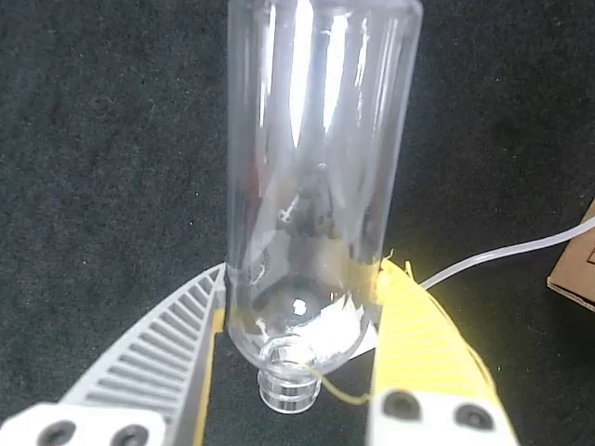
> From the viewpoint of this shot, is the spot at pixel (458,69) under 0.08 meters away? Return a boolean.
False
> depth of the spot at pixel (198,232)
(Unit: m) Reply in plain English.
Looks like 0.183 meters.
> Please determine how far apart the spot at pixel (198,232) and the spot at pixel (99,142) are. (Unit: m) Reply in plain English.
About 0.056 meters apart.
